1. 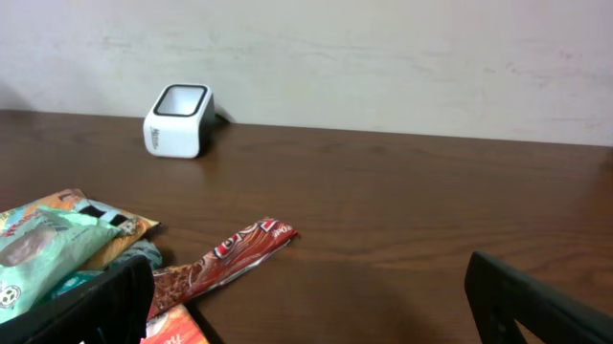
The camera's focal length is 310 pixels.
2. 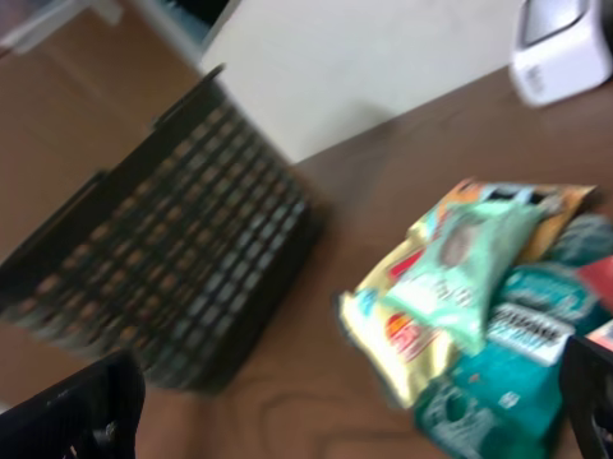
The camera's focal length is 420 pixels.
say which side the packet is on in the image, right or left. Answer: right
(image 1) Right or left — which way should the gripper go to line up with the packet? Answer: left
